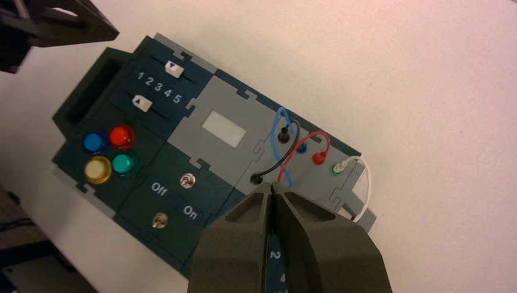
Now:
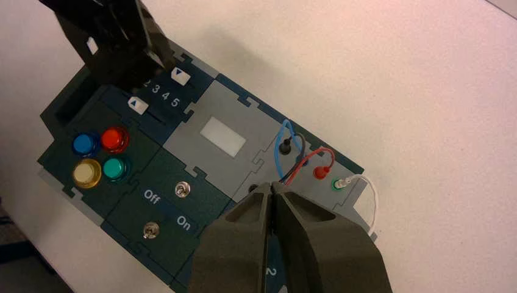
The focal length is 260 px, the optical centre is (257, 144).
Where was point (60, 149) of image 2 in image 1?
[72, 149]
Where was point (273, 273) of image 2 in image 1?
[277, 256]
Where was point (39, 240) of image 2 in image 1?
[57, 237]
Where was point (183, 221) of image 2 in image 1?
[190, 211]
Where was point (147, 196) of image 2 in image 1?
[154, 188]
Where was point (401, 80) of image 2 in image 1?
[397, 66]
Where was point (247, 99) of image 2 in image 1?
[246, 92]
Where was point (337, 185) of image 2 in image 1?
[335, 170]
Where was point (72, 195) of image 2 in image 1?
[85, 190]
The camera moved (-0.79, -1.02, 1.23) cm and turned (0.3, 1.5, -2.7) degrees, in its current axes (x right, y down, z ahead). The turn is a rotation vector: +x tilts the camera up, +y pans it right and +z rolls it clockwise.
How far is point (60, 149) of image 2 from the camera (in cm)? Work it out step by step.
In image 1: (72, 149)
Lens distortion: small
Without the rotation = (72, 149) rotated by (-0.3, -1.5, 2.7) degrees = (61, 141)
Disparity in y = 141 - 149 = -8 px, too small to triangulate
Depth by eye ~ 29.3 cm
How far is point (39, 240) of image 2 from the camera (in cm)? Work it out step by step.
In image 1: (57, 237)
Lens distortion: small
Without the rotation = (57, 237) rotated by (-0.3, -1.5, 2.7) degrees = (41, 231)
Disparity in y = 231 - 240 = -9 px, too small to triangulate
Depth by eye ~ 36.3 cm
